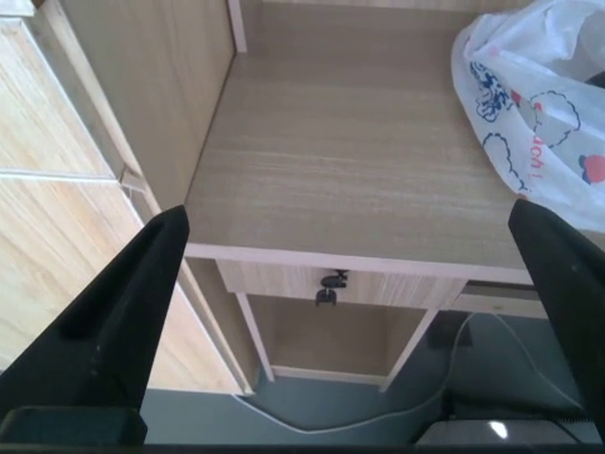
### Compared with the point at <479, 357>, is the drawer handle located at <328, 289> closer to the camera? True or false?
True

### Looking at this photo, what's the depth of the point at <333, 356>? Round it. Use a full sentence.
From the lens, the point at <333, 356> is about 92 cm away.

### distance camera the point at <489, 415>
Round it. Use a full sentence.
The point at <489, 415> sits 95 cm from the camera.

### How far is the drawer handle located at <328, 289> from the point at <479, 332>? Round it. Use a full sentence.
A straight line from the drawer handle located at <328, 289> to the point at <479, 332> would be 76 cm long.

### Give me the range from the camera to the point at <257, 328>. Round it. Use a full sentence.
Measured from the camera, the point at <257, 328> is 70 cm away.

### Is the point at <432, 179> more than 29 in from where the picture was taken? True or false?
False

